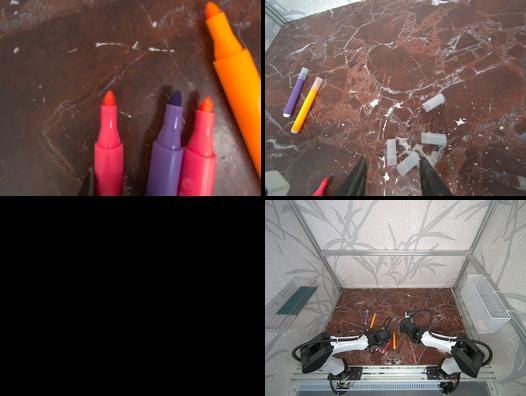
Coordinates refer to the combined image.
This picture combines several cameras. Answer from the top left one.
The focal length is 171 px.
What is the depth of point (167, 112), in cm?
8.6
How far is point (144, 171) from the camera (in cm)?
9.6
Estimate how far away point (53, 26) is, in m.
0.10
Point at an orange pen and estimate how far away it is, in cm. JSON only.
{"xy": [260, 126], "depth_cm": 7.9}
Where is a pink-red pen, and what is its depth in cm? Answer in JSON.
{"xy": [109, 147], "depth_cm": 8.4}
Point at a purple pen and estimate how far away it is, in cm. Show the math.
Position in the image: (166, 168)
Edges: (150, 162), (181, 167)
Size in pixels = sqrt((181 - 150)**2 + (167 - 162)**2) = 31 px
Actual size ~ 1.5 cm
Depth = focal length * actual size / size in pixels = 171 * 1.5 / 31 = 8.3 cm
